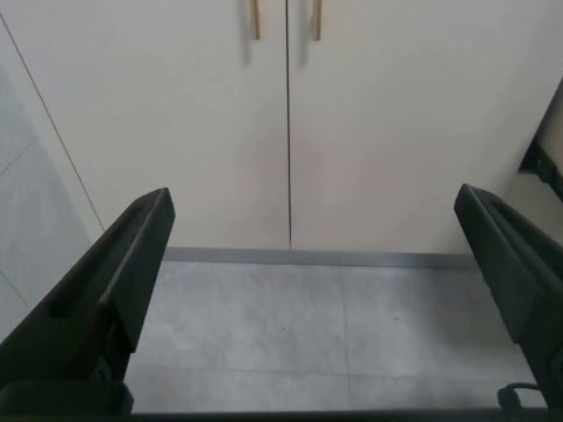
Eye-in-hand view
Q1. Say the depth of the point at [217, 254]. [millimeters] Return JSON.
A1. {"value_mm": 970}

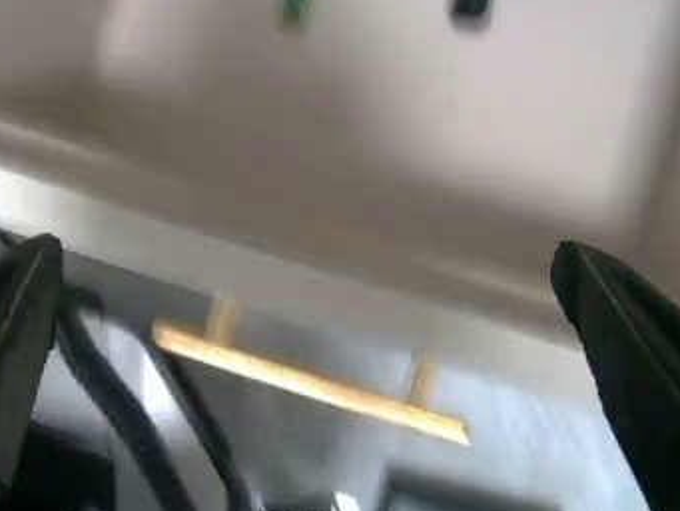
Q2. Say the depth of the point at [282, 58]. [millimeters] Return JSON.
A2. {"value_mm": 380}

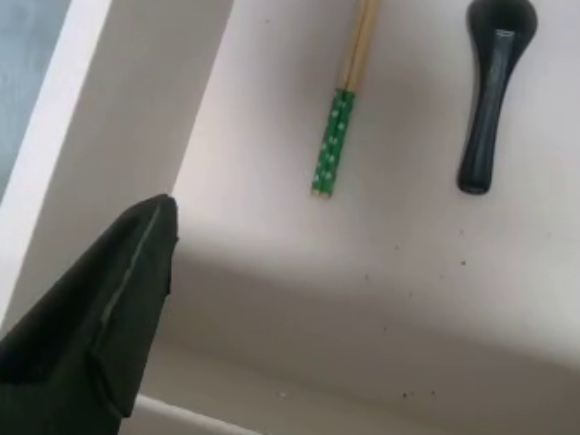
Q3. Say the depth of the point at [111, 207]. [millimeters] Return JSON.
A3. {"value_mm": 310}

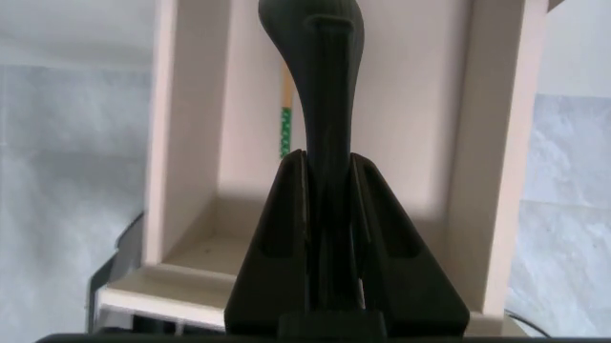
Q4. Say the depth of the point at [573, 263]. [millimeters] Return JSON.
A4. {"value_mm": 727}

